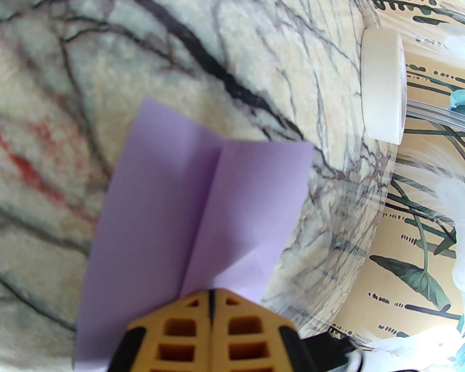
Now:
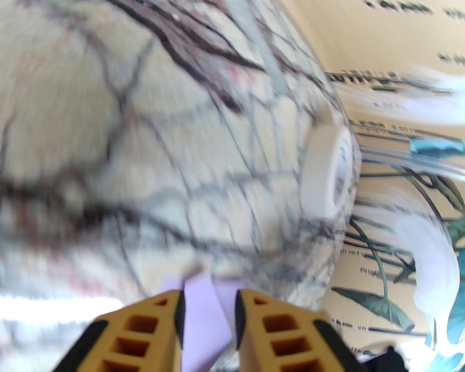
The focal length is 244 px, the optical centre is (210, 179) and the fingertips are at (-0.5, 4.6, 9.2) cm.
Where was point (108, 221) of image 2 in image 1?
out of view
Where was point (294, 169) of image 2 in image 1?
[354, 61]
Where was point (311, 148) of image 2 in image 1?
[368, 44]
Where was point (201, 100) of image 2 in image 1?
out of view
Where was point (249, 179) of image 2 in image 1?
[309, 30]
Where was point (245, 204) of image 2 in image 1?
[309, 68]
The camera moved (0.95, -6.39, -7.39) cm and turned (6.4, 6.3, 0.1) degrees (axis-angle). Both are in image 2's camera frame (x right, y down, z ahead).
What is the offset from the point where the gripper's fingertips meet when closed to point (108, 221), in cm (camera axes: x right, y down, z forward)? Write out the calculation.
In image 1: out of view, so can't triangulate
Estimated depth ≈ 10.7 cm
Right of the camera ≈ -4.9 cm
Down from the camera ≈ 2.0 cm
Offset = (right, down, depth) − fingertips = (-4.9, 2.0, 10.7) − (-0.5, 4.6, 9.2) = (-4.4, -2.6, 1.5) cm
If I closed now, would that point be between the fingertips? no
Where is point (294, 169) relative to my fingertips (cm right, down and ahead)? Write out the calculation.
In image 1: (354, 61)
Lens distortion: too large to triangulate
Estimated depth ≈ 24.1 cm
Right of the camera ≈ 8.6 cm
Down from the camera ≈ -0.9 cm
Offset = (right, down, depth) − fingertips = (8.6, -0.9, 24.1) − (-0.5, 4.6, 9.2) = (9.1, -5.5, 14.9) cm
If I closed now, would that point be between the fingertips? no
